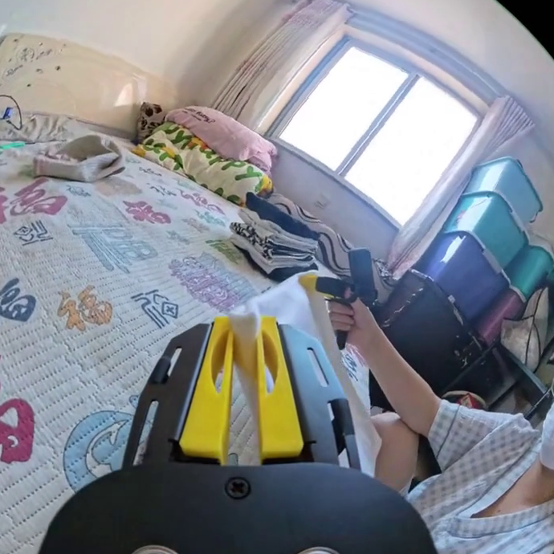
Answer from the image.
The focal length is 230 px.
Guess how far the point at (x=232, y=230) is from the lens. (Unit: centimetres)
70 cm
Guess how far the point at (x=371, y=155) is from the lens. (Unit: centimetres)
177 cm
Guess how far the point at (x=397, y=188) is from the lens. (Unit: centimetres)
176 cm
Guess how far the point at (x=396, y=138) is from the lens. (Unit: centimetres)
168 cm
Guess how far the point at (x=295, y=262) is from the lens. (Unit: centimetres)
74 cm
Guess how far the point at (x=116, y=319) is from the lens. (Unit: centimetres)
23 cm
